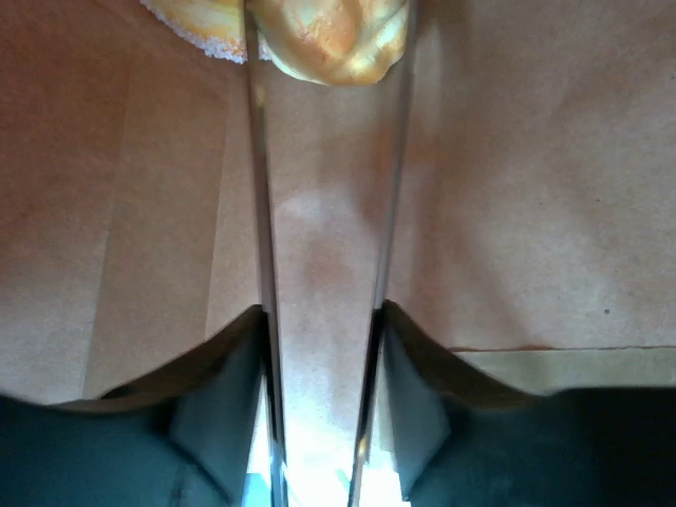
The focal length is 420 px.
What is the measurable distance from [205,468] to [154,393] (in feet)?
0.058

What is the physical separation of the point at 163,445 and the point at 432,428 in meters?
0.041

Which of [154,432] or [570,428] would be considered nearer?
[570,428]

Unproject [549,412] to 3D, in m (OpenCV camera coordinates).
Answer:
(0.018, 0.014, 0.036)

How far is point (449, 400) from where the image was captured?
0.204ft

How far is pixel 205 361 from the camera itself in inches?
3.58

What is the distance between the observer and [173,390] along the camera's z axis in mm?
74

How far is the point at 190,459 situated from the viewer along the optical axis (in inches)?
2.75

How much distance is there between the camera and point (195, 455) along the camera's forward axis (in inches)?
2.83

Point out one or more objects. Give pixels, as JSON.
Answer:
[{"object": "glossy golden bun", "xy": [330, 36]}]

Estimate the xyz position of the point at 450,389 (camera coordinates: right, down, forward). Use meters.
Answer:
(0.020, 0.023, 0.074)

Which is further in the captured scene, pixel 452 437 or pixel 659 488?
pixel 452 437

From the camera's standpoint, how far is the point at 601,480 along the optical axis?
0.099ft

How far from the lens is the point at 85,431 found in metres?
0.045

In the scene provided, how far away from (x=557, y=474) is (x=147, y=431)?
0.158 ft

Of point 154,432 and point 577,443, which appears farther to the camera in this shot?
point 154,432

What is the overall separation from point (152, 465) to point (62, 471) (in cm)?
1.6

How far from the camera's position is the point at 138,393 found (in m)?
0.073
